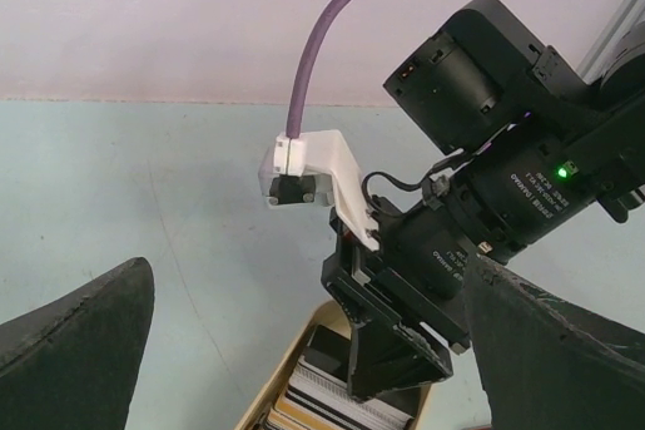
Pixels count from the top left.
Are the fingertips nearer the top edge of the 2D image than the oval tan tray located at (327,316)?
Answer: yes
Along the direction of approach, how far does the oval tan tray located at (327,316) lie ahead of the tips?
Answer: approx. 11.8 cm
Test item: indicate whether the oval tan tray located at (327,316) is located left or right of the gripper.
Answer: right
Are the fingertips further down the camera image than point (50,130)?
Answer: yes
